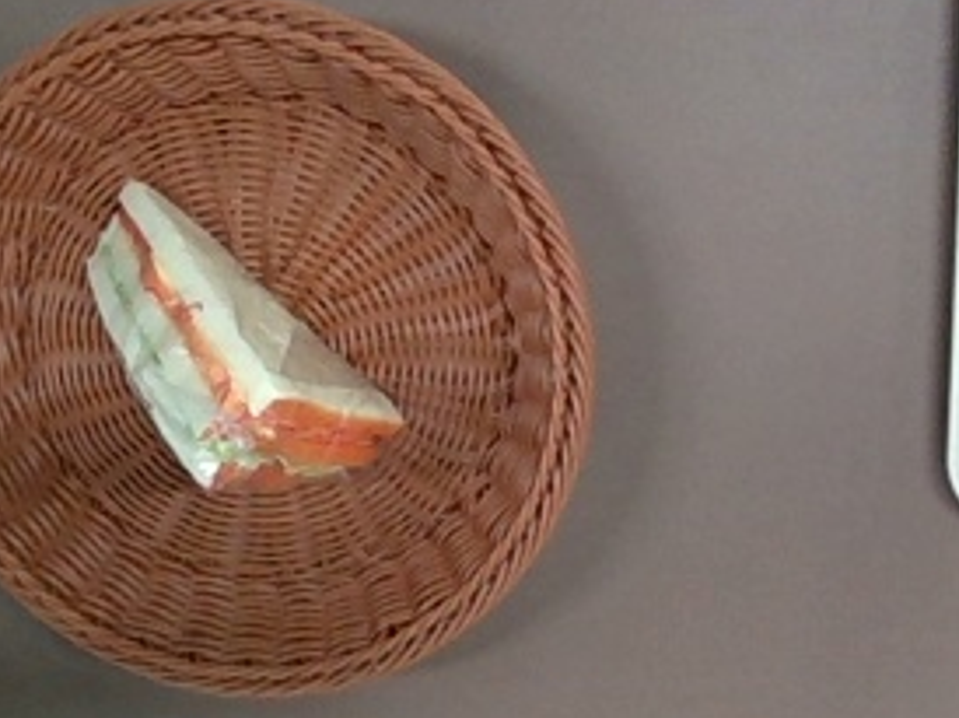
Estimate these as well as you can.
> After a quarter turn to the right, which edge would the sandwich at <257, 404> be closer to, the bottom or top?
top
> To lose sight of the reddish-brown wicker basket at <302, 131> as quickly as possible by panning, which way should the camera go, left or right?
right
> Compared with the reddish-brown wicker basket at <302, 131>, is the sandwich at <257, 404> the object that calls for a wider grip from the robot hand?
no
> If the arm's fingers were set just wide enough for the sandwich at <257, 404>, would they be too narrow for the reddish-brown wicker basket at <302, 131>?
yes
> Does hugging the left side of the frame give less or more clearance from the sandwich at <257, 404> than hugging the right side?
less
